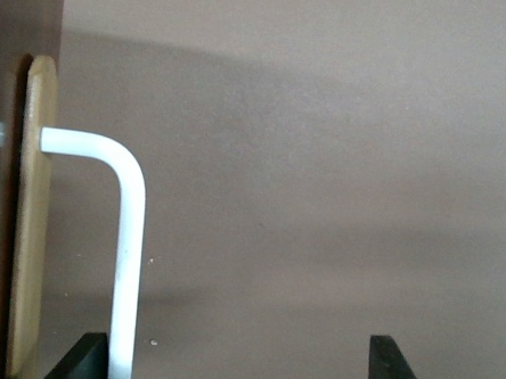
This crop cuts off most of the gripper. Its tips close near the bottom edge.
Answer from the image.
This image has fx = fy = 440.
**Quick one: is the handle bar at pixel (128, 261) leftward of the tool tip?**
Yes.

